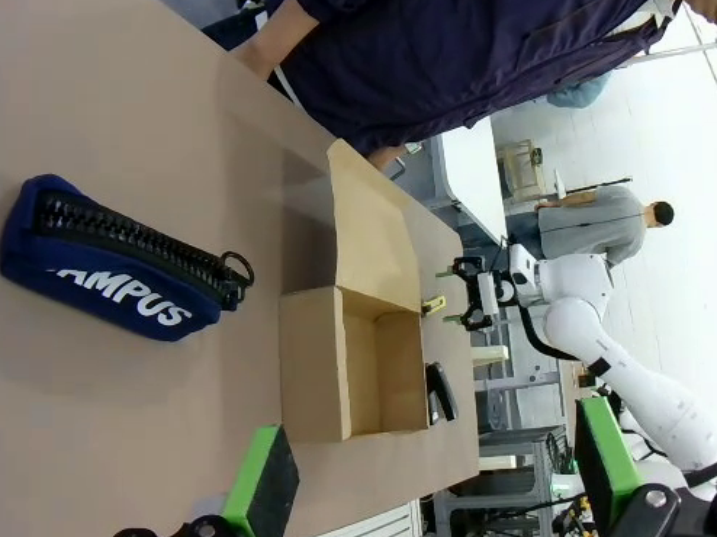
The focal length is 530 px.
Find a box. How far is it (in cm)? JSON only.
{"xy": [373, 399], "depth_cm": 80.4}
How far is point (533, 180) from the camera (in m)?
4.311
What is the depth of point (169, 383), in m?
0.453
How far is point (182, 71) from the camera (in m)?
0.523
